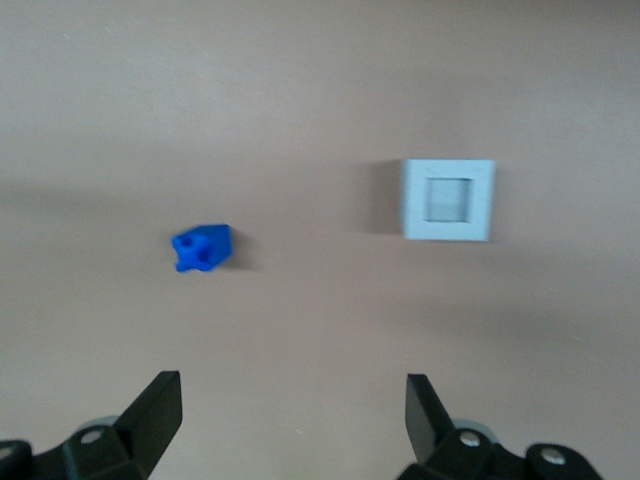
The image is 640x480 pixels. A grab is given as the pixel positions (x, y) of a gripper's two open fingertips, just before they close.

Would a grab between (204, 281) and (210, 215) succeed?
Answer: Yes

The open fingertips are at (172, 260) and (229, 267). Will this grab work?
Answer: Yes

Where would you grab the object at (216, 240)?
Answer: [[198, 222], [199, 274]]

